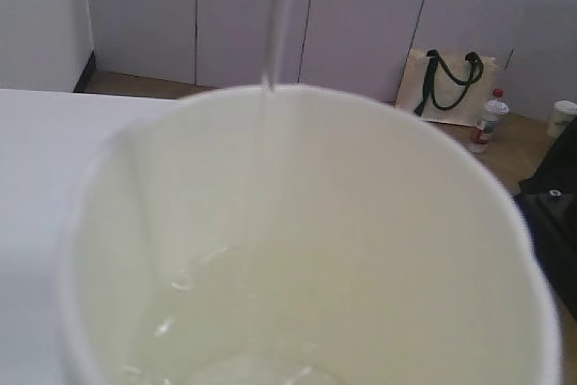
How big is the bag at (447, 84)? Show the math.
Actual size ≈ 33.2 cm
Opposite edges: (404, 73), (490, 96)
Apparent size = √((490 − 404)² + (96 − 73)²) = 89 px
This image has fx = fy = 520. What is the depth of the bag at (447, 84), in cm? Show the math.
Depth = focal length × actual size / apparent size = 520 × 33.2 / 89 = 194.0 cm
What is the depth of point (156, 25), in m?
1.751
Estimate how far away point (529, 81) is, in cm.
202.9
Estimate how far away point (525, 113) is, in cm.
211.4
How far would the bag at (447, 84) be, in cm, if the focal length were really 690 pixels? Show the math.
Depth = focal length × actual size / apparent size = 690 × 33.2 / 89 = 257.4 cm
